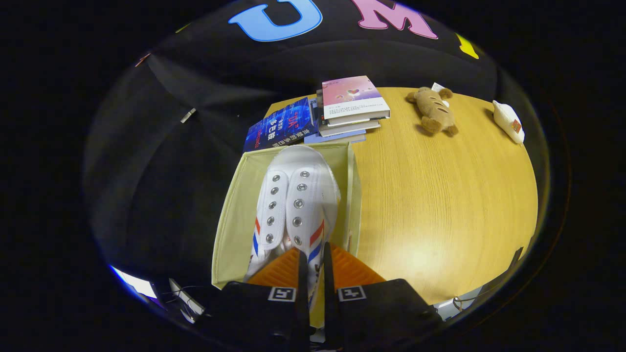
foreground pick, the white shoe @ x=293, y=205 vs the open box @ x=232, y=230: The white shoe.
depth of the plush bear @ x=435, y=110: 30.8 cm.
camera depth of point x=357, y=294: 6.1 cm.
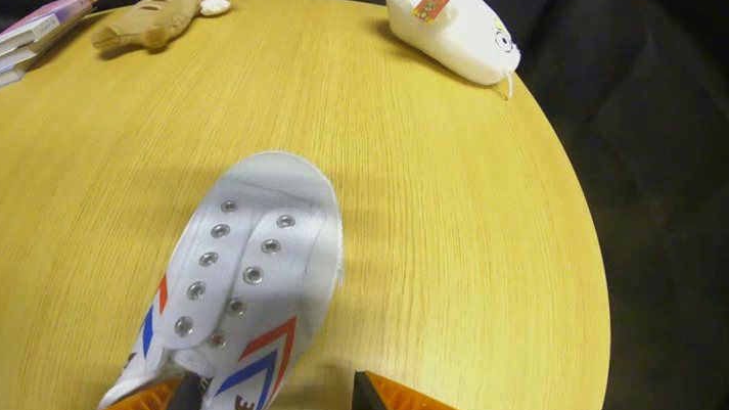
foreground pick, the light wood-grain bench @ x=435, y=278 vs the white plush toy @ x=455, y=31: The light wood-grain bench.
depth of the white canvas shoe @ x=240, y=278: 13.8 cm.
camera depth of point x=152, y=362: 10.4 cm.
